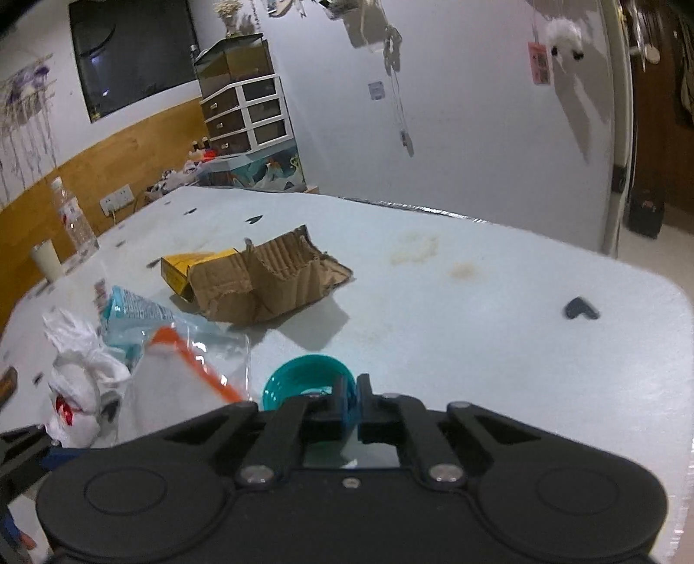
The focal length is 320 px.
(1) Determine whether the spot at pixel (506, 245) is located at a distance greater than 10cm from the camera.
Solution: Yes.
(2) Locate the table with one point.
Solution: (477, 313)
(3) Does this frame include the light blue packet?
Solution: Yes.
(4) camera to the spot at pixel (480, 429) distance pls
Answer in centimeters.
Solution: 7.3cm, roughly.
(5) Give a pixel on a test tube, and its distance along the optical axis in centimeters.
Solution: I don't see the test tube anywhere in the frame.
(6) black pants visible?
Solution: No.
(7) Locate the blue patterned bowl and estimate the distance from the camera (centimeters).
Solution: The camera can't see the blue patterned bowl from here.
